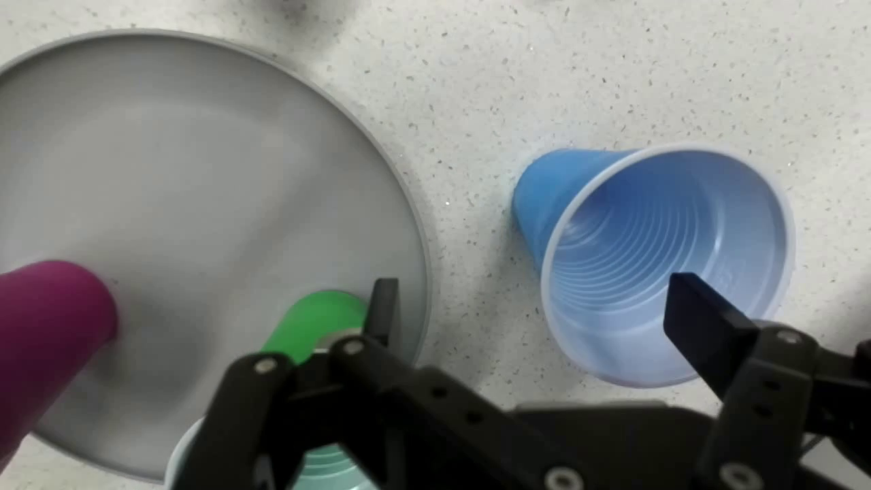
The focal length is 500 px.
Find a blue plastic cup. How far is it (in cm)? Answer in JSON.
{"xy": [636, 215], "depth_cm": 25.5}
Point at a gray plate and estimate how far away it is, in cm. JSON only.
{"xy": [194, 179], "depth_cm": 26.3}
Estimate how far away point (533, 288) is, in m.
0.304
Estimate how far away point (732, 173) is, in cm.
18.2
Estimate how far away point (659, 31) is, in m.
0.261
